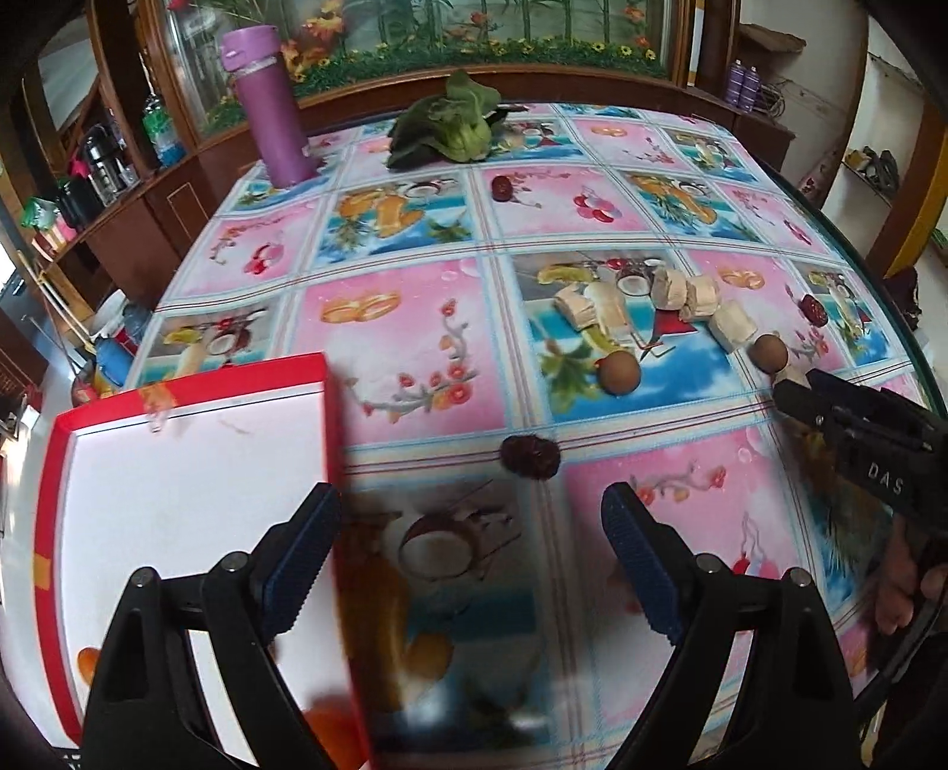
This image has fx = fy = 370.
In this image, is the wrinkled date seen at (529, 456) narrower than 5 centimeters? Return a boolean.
true
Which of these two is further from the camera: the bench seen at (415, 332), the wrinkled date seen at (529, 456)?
the bench
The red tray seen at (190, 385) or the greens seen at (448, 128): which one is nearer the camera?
the red tray
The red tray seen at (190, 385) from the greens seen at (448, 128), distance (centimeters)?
31.0 centimeters
